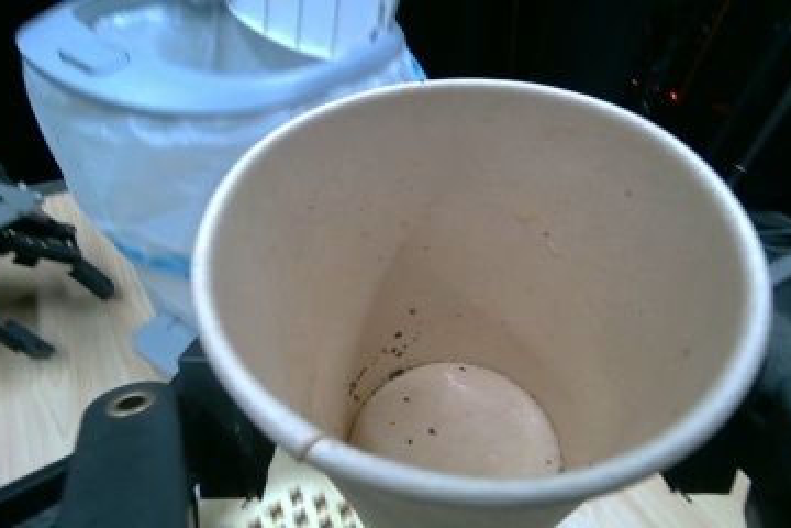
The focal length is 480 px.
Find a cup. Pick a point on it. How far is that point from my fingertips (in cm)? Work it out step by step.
Where the fingertips would meet: at (441, 291), depth ≈ 11.2 cm
Cup: at (466, 320), depth ≈ 14.9 cm
Forward = object depth − fingertip depth = 14.9 − 11.2 = 3.7 cm
Right of the fingertips ≈ 1.1 cm
Down from the fingertips ≈ 1.1 cm
Total distance = √(forward² + right² + down²) = √(3.7² + 1.1² + 1.1²) = 4.0 cm
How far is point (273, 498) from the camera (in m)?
0.228
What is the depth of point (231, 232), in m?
0.074
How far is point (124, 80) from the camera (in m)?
0.226
